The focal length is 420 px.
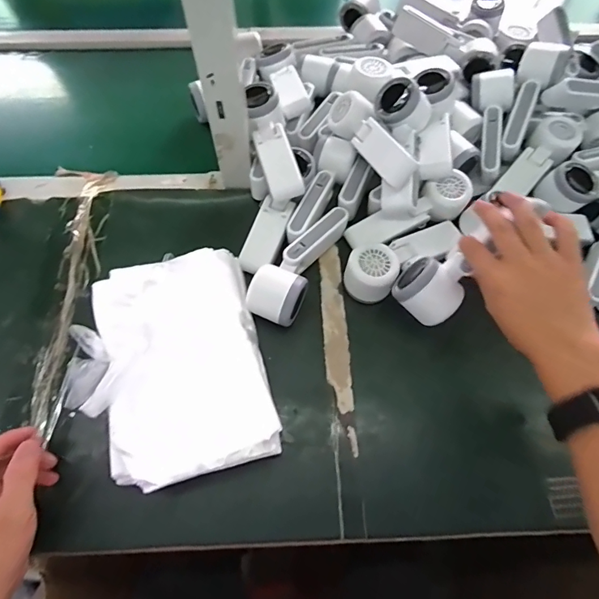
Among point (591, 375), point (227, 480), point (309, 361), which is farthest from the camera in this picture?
point (309, 361)

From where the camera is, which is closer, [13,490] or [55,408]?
[13,490]

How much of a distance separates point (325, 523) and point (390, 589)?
0.752ft

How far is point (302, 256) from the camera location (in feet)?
1.567

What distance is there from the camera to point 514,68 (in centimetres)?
56.5

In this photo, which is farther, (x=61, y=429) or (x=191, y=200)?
(x=191, y=200)

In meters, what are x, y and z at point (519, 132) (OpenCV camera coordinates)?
(0.296, -0.226, 0.547)

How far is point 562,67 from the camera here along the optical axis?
547 mm

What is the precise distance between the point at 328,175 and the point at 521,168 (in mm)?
265

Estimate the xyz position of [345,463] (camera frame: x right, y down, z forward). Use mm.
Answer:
(46, 163, 433)

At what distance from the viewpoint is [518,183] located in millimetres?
546

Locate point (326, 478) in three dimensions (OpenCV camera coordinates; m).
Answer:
(0.026, 0.175, 0.430)

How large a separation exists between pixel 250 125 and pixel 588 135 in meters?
0.479

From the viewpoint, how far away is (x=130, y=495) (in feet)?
1.370

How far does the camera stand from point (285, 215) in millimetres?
507

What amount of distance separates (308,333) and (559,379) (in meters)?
0.248

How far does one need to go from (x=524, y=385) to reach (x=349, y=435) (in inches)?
8.17

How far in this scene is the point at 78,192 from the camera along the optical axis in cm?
56.9

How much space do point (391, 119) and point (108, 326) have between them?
15.79 inches

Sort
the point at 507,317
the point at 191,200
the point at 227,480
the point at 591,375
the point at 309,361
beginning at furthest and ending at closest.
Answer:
1. the point at 191,200
2. the point at 309,361
3. the point at 227,480
4. the point at 507,317
5. the point at 591,375

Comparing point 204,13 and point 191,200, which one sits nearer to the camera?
point 204,13

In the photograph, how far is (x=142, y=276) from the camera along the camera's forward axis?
0.456 meters

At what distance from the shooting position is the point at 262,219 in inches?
20.12
